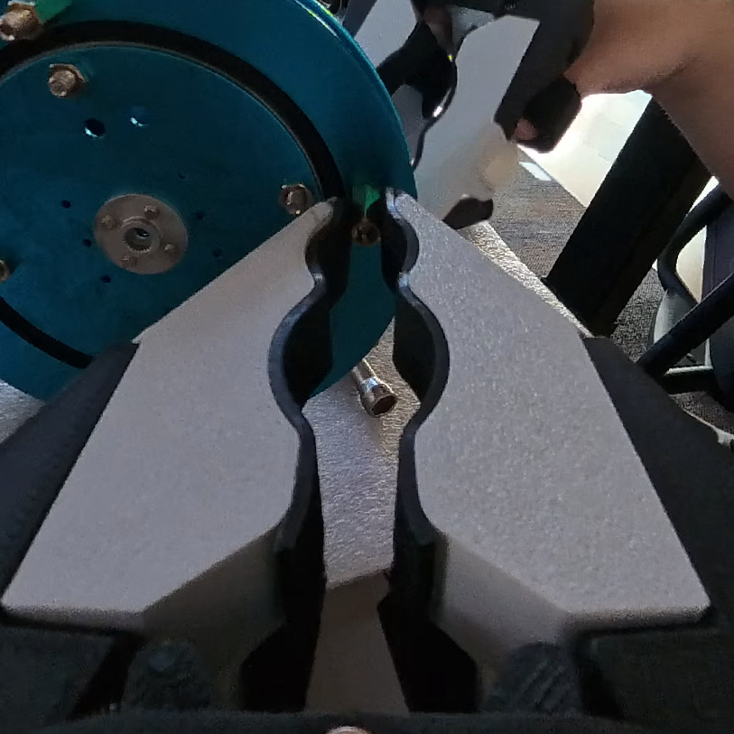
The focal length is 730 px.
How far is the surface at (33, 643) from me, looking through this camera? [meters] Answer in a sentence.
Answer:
The depth of the surface at (33, 643) is 0.066 meters.
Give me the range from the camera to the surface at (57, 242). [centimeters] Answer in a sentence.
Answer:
The camera is separated from the surface at (57, 242) by 15.4 centimeters.
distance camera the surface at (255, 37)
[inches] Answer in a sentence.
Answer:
The z-distance from the camera to the surface at (255, 37) is 5.0 inches.
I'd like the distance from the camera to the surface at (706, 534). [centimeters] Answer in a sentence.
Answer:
The distance between the lens and the surface at (706, 534) is 7.3 centimeters.
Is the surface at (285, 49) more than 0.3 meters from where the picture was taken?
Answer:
nope
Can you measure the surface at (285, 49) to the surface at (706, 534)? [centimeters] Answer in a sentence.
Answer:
The direct distance between the surface at (285, 49) and the surface at (706, 534) works out to 10.7 centimeters.
